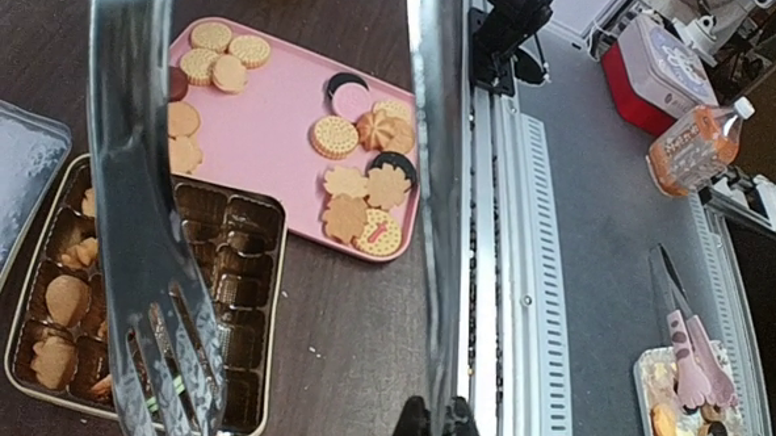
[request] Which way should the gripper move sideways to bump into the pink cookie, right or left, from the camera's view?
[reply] left
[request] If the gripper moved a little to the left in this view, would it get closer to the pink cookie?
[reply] yes
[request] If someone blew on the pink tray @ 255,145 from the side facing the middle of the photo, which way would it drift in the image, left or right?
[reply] left
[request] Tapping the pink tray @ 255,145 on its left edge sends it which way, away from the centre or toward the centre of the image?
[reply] toward the centre
